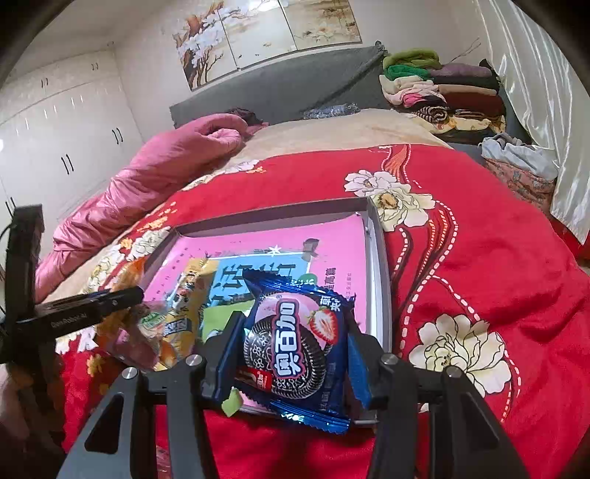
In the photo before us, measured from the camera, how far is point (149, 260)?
287 mm

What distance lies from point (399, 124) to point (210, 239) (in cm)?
85.4

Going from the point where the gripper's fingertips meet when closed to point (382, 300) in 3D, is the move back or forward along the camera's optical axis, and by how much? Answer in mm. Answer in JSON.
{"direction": "forward", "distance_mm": 25}

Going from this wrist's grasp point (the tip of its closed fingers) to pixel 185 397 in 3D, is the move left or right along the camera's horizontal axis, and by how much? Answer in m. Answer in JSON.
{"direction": "left", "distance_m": 0.034}

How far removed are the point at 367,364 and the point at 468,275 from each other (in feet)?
0.476

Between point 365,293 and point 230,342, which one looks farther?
point 365,293

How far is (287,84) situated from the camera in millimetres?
1536

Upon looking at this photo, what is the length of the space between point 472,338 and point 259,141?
1203 millimetres

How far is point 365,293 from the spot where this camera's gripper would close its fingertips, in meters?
0.078

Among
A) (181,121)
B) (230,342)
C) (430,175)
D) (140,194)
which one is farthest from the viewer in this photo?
(181,121)

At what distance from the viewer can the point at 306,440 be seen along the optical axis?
102mm

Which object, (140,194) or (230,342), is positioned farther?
(140,194)

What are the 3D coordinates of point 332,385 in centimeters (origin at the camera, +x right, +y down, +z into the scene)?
(1.7, 5.5, 8.5)

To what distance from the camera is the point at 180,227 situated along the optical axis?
0.336 m

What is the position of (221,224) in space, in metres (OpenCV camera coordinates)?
(-0.105, -0.049, 0.317)

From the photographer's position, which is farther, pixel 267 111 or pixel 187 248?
pixel 267 111

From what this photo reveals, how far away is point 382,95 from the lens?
1394mm

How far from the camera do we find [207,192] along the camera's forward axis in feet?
1.654

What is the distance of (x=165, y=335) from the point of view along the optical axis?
0.159 m

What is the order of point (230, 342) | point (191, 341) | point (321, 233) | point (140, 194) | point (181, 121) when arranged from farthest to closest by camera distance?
point (181, 121), point (140, 194), point (321, 233), point (191, 341), point (230, 342)

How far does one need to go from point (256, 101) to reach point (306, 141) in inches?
54.43

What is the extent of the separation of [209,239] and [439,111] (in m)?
1.501

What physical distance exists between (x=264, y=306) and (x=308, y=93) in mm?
2023

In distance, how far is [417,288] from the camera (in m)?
0.158

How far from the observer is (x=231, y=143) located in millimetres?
947

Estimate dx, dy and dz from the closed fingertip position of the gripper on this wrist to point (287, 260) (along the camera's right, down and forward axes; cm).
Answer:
(-0.7, -3.4, 11.3)

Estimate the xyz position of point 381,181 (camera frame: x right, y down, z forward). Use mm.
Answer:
(152, -131, 351)
